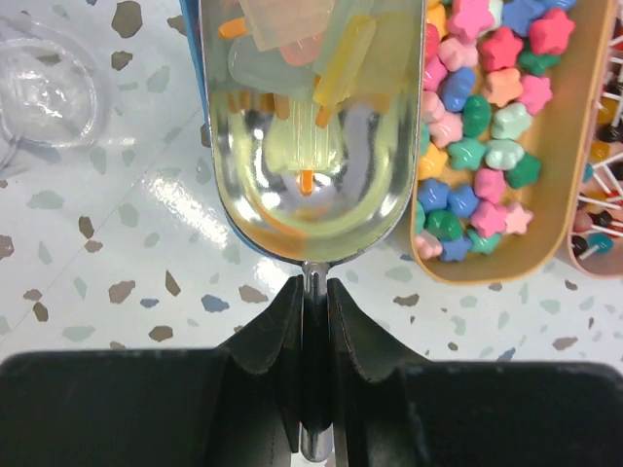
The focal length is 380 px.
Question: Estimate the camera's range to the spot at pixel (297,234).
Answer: 12.1 centimeters.

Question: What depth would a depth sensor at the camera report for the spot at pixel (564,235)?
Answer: 23.7 centimeters.

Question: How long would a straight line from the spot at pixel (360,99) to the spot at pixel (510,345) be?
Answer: 27.7 centimeters.

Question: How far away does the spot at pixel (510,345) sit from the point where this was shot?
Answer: 31.1 centimeters.

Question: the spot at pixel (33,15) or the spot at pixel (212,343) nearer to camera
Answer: The spot at pixel (33,15).

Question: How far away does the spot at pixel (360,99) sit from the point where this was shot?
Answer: 11.3 centimeters.

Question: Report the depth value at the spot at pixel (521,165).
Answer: 23.9 centimeters.

